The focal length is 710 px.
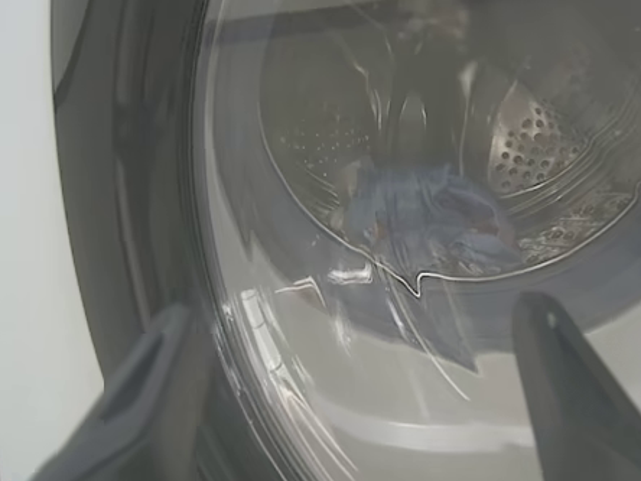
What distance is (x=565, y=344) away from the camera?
8.8cm

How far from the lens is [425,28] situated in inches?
16.34

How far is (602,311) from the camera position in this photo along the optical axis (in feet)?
1.48

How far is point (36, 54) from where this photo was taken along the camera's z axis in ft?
1.27

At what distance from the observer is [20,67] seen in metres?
0.39

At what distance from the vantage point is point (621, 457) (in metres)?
0.07

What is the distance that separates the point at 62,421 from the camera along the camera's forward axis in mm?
500

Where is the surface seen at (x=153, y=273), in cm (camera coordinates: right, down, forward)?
(-9.2, 1.9, 40.6)

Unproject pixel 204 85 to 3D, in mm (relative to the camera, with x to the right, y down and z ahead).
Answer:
(-61, -82, 383)

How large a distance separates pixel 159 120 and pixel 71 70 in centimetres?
4.9

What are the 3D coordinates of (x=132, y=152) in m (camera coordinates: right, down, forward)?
(-0.099, -0.046, 0.385)

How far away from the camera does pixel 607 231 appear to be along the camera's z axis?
449 millimetres

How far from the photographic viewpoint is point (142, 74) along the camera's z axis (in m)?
0.37
